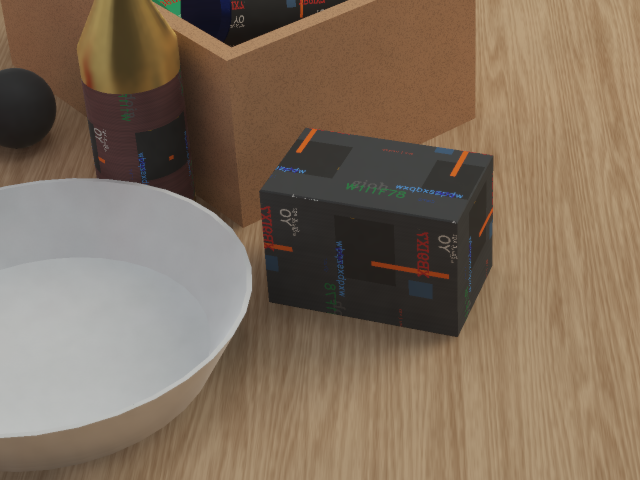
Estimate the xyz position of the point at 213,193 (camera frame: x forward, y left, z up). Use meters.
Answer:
(1.027, 0.069, 0.030)

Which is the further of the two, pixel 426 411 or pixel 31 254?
pixel 31 254

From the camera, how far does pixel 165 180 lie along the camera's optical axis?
986mm

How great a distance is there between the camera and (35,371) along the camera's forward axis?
89.8 centimetres

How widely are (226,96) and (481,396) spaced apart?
9.60 inches

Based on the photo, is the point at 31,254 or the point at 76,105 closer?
the point at 31,254

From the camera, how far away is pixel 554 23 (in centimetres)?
122.0

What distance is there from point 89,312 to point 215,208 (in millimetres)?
131

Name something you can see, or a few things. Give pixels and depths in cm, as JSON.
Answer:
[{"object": "box", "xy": [379, 230], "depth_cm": 88.6}]

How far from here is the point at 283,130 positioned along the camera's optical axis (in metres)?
0.998

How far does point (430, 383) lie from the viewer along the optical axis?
0.877 metres

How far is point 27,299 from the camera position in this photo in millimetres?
955

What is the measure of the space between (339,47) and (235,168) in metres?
0.100

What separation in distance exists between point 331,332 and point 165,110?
17.1cm

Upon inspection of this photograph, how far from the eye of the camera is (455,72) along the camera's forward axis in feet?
3.531

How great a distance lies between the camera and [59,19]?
1111 millimetres

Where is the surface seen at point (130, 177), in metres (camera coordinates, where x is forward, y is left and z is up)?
(0.979, 0.116, 0.038)

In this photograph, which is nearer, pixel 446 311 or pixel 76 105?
pixel 446 311
